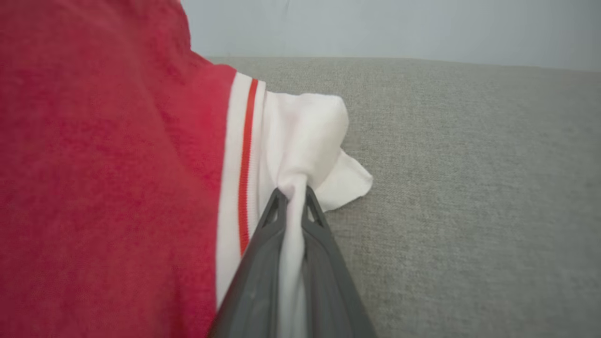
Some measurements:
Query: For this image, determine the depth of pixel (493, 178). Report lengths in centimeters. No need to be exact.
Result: Close to 13 centimeters.
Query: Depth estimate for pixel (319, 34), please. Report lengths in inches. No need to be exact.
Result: Pixel (319, 34) sits about 15 inches away.
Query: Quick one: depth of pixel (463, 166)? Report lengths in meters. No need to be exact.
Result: Close to 0.14 meters.
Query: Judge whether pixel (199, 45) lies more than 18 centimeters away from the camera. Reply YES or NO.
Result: YES
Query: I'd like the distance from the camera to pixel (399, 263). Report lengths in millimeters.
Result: Roughly 104 millimeters from the viewpoint.
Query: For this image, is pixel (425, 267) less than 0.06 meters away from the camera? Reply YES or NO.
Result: NO
